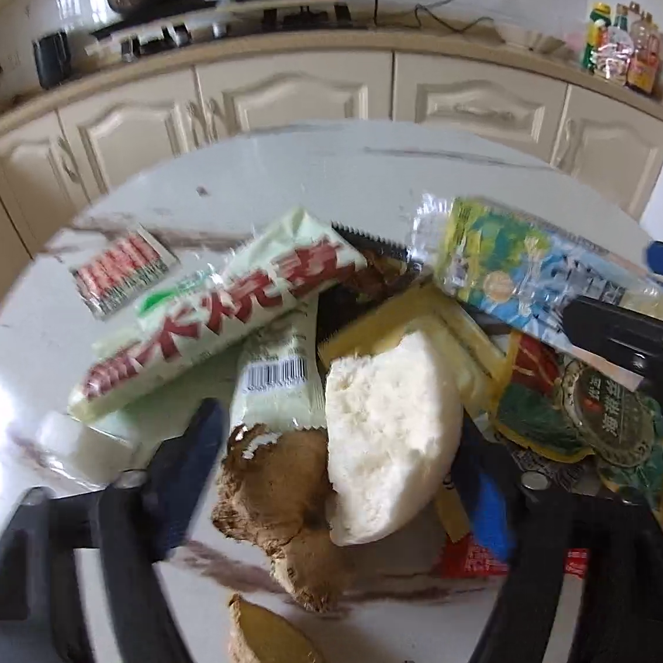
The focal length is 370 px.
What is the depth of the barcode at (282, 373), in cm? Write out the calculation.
Physical size ≈ 2.9 cm
Edge pixels: (242, 379), (306, 370)
Size in the image = √((306 - 242)² + (379 - 370)²) = 65 px
Depth = focal length · physical size / size in the image = 370 · 2.9 / 65 = 16.5 cm
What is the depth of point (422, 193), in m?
0.289
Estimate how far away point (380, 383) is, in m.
0.102
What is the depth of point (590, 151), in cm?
64.0
